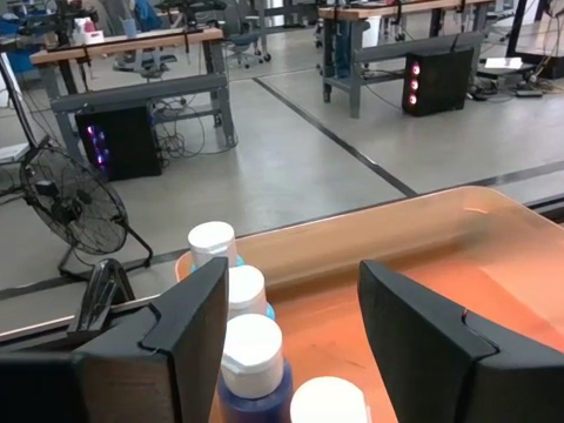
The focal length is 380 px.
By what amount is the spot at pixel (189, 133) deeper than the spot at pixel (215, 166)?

It's 0.53 meters deeper.

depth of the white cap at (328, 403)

Roughly 0.13 meters from the viewpoint.

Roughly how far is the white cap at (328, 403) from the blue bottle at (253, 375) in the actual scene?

Roughly 0.03 meters in a straight line.

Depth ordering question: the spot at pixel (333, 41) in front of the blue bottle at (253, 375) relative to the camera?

Nope.

